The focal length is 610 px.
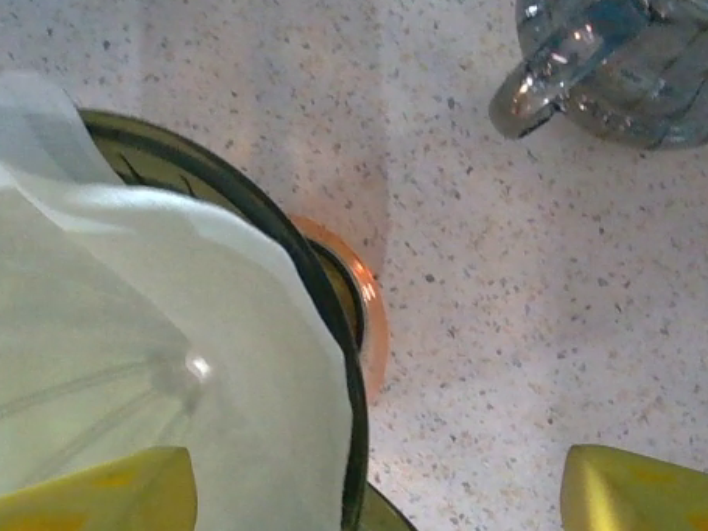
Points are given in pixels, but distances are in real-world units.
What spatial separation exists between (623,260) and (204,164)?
20.3cm

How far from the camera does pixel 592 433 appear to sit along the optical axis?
0.249 meters

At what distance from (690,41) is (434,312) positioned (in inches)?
5.33

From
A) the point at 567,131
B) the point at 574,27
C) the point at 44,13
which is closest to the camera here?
the point at 574,27

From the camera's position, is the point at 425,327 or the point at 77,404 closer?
the point at 77,404

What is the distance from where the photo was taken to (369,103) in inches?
10.20

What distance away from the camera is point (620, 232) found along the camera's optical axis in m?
0.248

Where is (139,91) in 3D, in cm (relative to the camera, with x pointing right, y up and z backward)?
(-9.5, 7.7, -27.0)

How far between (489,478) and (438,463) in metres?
0.022

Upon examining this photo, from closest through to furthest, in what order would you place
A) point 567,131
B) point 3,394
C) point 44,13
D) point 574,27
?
point 3,394 < point 574,27 < point 567,131 < point 44,13

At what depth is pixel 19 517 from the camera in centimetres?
7.3

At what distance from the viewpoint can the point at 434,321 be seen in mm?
256

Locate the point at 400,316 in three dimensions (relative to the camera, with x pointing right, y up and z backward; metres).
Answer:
(0.020, -0.022, -0.258)

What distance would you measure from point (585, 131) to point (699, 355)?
10.3 centimetres

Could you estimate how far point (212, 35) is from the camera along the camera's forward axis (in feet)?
0.874

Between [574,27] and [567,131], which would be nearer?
[574,27]

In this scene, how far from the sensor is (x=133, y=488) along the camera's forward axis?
0.077 meters

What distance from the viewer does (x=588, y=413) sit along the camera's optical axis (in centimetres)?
24.9

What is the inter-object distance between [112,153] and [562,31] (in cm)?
13.4

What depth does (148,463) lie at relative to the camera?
0.085 m

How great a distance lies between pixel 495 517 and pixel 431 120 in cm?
16.8

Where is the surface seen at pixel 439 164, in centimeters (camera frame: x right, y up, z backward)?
(3.6, 4.3, -25.6)

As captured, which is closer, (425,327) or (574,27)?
(574,27)
